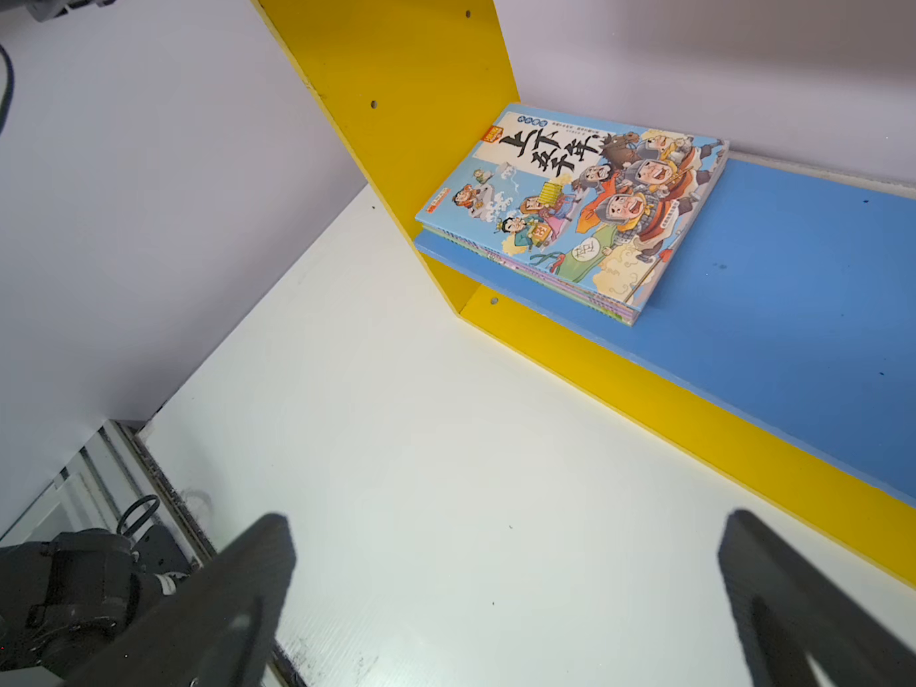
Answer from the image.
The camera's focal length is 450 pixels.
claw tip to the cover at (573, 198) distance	33 centimeters.
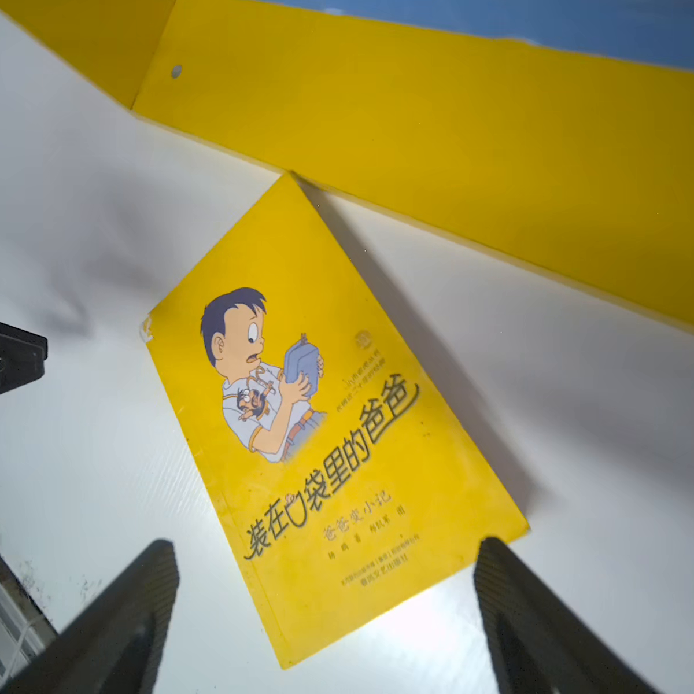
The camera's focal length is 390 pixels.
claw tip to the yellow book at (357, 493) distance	10 centimeters.
